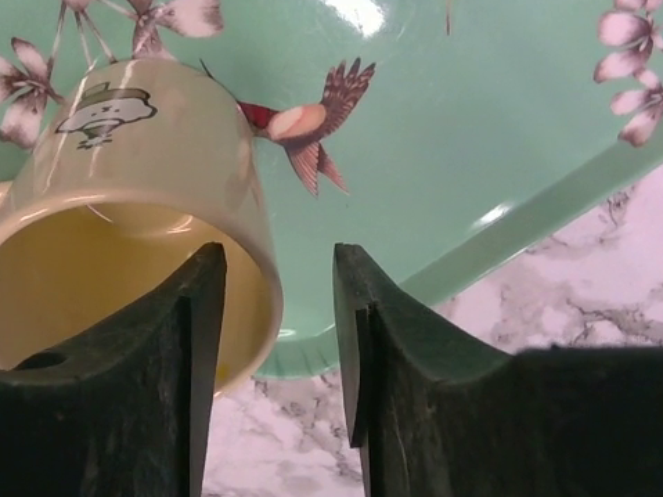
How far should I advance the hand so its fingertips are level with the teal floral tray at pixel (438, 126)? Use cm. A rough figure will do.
Along where the gripper points, the separation between its tips and the teal floral tray at pixel (438, 126) is 9cm.
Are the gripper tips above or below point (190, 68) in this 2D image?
The gripper tips appear below point (190, 68) in the 2D image.
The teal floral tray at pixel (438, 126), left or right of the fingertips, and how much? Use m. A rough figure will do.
The left/right gap between the gripper fingers and the teal floral tray at pixel (438, 126) measures 0.07m right.
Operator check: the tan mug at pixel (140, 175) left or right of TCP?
To line up with the tan mug at pixel (140, 175), the gripper must shift left.
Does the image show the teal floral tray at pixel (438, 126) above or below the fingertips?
In the image, the teal floral tray at pixel (438, 126) is above the fingertips.
